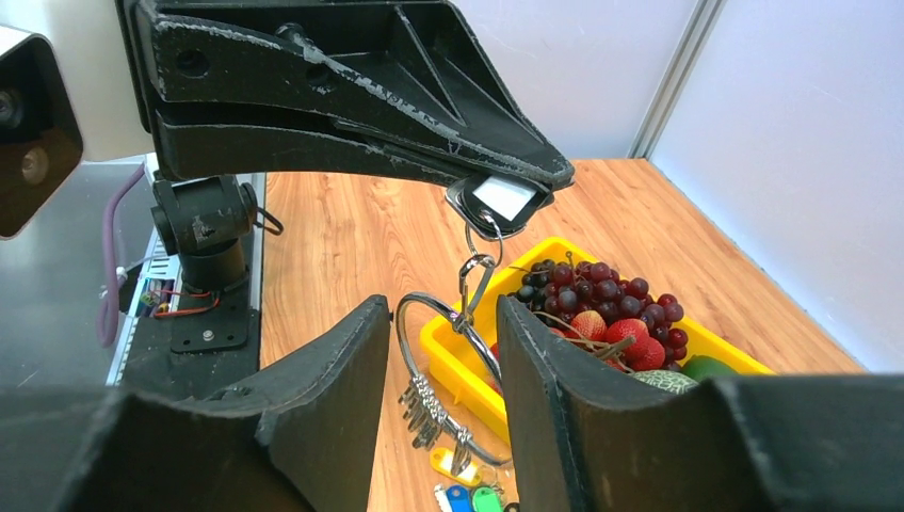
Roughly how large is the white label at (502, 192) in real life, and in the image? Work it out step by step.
True span ≈ 1.4 cm
Edges: (486, 180), (523, 207)
Span in pixels = √((523 − 486)² + (207 − 180)²) = 46 px
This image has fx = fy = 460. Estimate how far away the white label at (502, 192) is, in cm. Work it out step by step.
Distance from the camera = focal length × true span / span in pixels = 460 × 1.4 / 46 = 14.0 cm
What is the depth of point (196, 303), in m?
0.48
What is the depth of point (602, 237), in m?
0.69
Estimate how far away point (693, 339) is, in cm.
48.7
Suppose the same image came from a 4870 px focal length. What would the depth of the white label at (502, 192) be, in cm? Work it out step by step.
Distance from the camera = focal length × true span / span in pixels = 4870 × 1.4 / 46 = 148.2 cm
